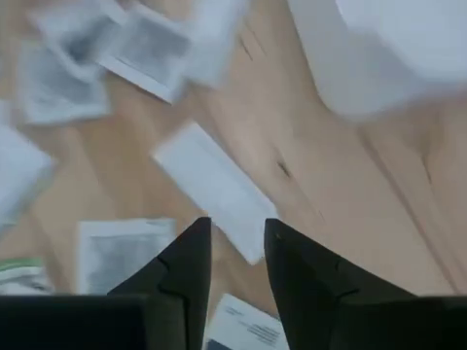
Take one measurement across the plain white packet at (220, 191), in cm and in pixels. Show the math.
True size ≈ 3.3 cm
Edge pixels: (202, 209), (243, 171)
Apparent size = sqrt((243 - 202)^2 + (209 - 171)^2) = 56 px
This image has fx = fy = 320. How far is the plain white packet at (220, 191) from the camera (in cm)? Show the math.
Distance from the camera = focal length * true size / apparent size = 320 * 3.3 / 56 = 18.9 cm
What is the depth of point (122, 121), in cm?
19.0
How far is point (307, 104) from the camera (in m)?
0.196
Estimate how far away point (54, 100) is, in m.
0.190
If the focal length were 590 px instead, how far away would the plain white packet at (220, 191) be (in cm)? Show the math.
Distance from the camera = focal length * true size / apparent size = 590 * 3.3 / 56 = 34.8 cm
